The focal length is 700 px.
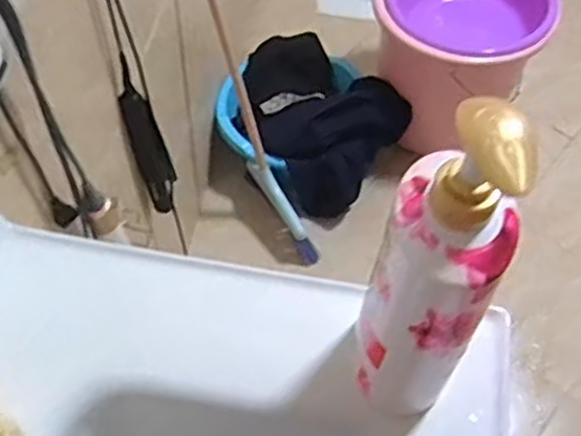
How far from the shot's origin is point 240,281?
0.596 metres

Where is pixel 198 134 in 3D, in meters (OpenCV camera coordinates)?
(-0.195, -0.176, 1.489)

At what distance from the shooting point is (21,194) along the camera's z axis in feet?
2.384

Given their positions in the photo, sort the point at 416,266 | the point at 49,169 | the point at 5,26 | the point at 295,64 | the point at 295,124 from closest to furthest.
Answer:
the point at 416,266 < the point at 5,26 < the point at 49,169 < the point at 295,124 < the point at 295,64

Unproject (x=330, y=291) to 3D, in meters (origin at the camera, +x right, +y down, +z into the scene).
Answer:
(0.034, 0.063, 0.590)

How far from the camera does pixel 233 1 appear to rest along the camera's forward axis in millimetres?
2094

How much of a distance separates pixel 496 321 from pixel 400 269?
227 millimetres

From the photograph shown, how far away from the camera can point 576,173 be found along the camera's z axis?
1.714 m

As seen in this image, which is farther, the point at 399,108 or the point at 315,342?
the point at 399,108

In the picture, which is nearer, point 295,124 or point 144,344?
point 144,344

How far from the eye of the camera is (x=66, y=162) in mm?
750

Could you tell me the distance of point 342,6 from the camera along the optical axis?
2.221 meters

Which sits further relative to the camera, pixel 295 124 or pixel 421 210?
pixel 295 124

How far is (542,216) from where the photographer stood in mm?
1673

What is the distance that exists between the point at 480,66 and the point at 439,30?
8.55 inches

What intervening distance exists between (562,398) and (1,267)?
3.967ft

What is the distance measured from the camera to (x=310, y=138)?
154.8cm

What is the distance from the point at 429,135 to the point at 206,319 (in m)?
1.070

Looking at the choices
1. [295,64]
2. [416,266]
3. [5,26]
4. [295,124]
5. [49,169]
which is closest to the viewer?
[416,266]

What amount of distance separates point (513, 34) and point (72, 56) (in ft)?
3.466

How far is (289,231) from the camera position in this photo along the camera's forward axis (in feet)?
5.084

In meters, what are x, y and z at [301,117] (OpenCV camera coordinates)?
(0.023, -0.217, 1.544)

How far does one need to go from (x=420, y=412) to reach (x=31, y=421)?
1.026 feet
